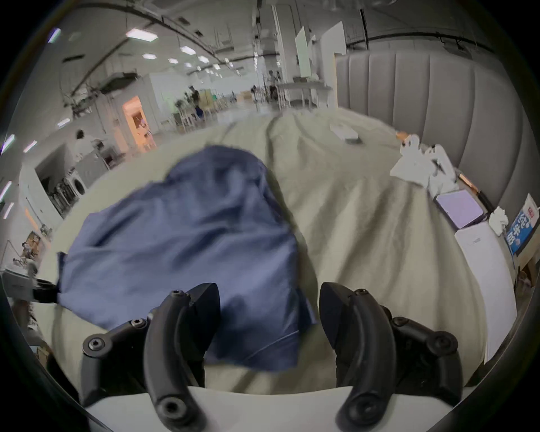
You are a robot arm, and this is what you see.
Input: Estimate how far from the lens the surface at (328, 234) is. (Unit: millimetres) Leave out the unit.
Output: 163
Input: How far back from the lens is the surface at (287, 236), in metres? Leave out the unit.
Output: 0.160
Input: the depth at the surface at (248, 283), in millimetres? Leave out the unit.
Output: 133
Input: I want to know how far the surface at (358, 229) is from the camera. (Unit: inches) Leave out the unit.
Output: 6.3
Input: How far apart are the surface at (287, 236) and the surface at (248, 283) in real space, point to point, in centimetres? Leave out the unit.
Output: 6.1
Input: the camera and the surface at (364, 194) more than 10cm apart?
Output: Yes.
